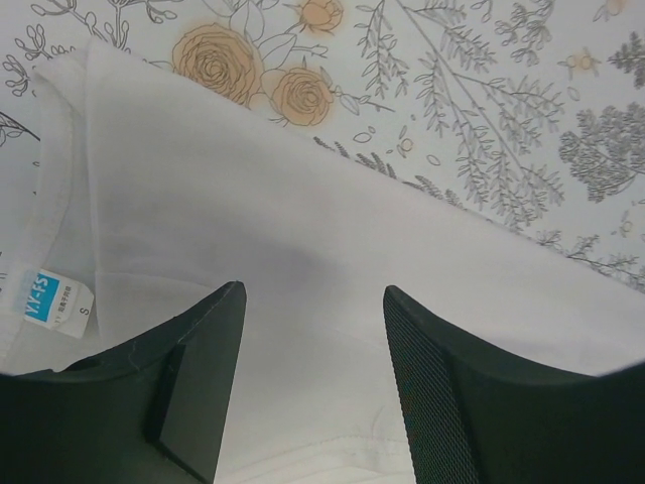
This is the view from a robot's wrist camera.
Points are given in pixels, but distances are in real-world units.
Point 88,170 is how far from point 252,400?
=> about 132 millimetres
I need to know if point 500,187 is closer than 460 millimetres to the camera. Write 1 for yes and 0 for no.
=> 1
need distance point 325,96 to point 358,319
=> about 111 millimetres
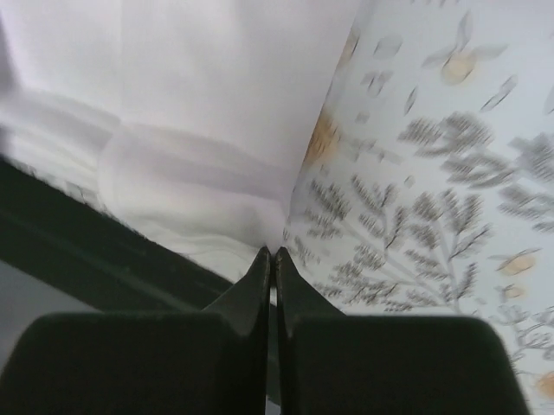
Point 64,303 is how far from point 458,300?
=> about 315 millimetres
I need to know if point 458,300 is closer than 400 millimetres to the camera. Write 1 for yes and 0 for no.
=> 1
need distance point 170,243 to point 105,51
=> about 112 millimetres
